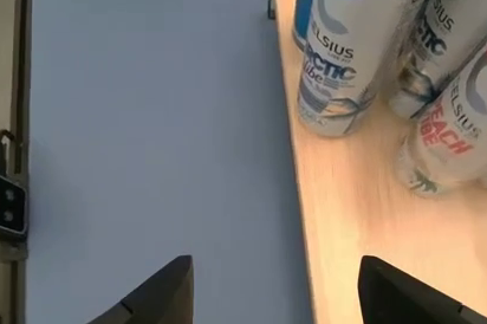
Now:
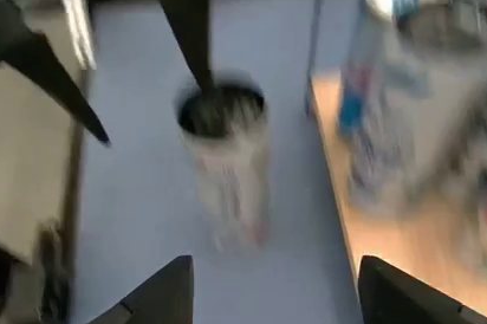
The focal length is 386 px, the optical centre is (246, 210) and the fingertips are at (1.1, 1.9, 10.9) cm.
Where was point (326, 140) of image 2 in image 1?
[283, 39]
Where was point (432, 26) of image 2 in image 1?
out of view
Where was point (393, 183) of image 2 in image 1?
[337, 99]
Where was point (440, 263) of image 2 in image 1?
[380, 180]
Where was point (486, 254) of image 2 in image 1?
[420, 172]
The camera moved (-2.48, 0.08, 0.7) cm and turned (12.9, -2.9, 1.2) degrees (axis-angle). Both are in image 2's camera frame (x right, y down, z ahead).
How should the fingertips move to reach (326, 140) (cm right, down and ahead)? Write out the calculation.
Same point in image 1: (283, 39)
Lens distortion: small
Without the rotation = (283, 39) rotated by (-12.9, 2.9, -1.2) degrees = (297, 134)
Shift in x = 297 - 326 = -29 px
Pixels from centre = 297 - 246 = 51 px
Depth = (focal length · move right - pixels from centre · move ahead) / shift = (386 · (-2.48) - 51 · 0.7) / (-29) = (-957.28 - 35.7) / (-29) = -992.98 / (-29) = 34.2 cm
Right of the camera = (x - centre x) · depth / focal length = (326 - 246) · 34.2 / 386 = 7.1 cm
Down from the camera = (y - centre y) · depth / focal length = (140 - 210) · 34.2 / 386 = -6.2 cm
From the fingertips = (right, down, depth) - fingertips = (7.1, -6.2, 34.2) - (1.1, 1.9, 10.9) = (6.0, -8.1, 23.3) cm
Would the fingertips close on that exact spot? no
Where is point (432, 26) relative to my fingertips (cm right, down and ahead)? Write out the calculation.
Same point in image 1: out of view, so can't triangulate
Depth ≈ 18.3 cm
Right of the camera = (x - centre x) · depth / focal length = (432 - 246) · 18.3 / 386 = 8.8 cm
Down from the camera = (y - centre y) · depth / focal length = (26 - 210) · 18.3 / 386 = -8.7 cm
From the fingertips = (right, down, depth) - fingertips = (8.8, -8.7, 18.3) - (1.1, 1.9, 10.9) = (7.7, -10.6, 7.4) cm
Would the fingertips close on that exact spot? no
